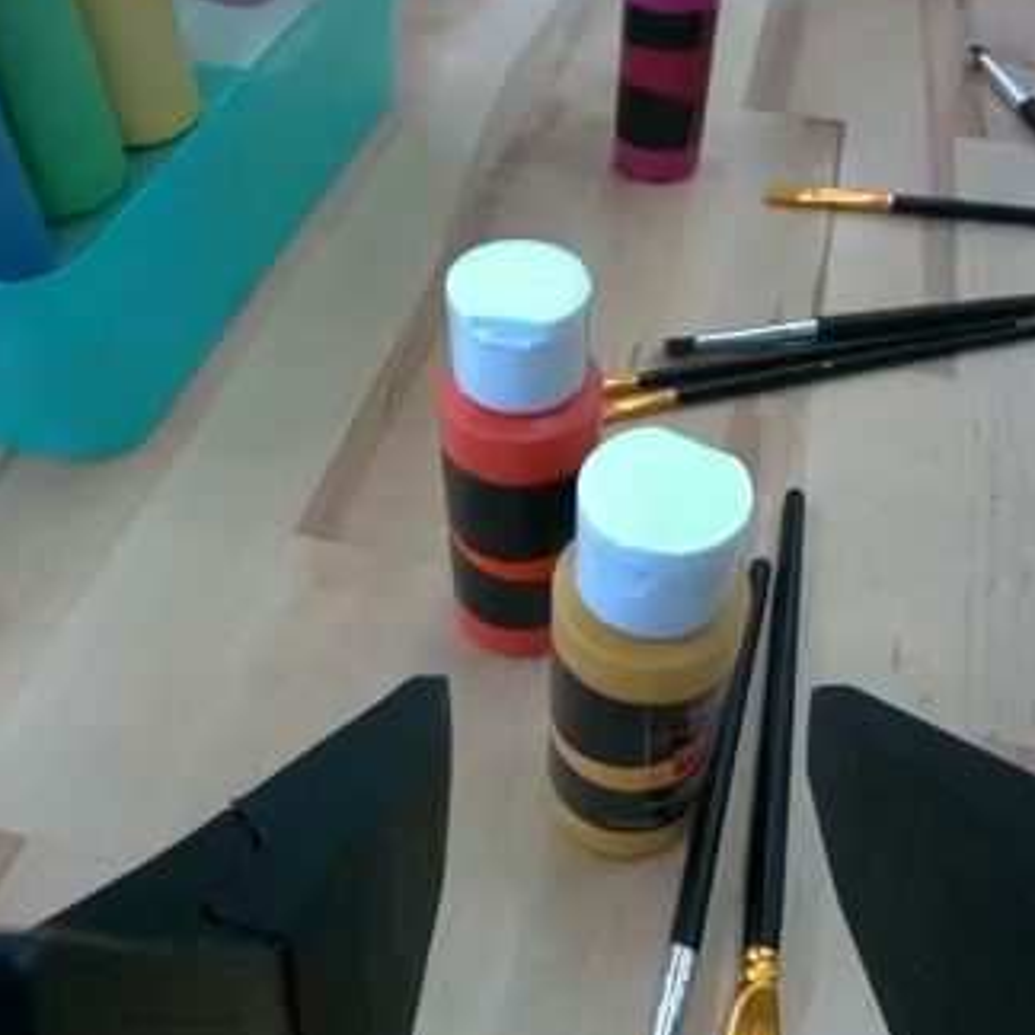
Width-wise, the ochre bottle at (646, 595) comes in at 3.1 centimetres.
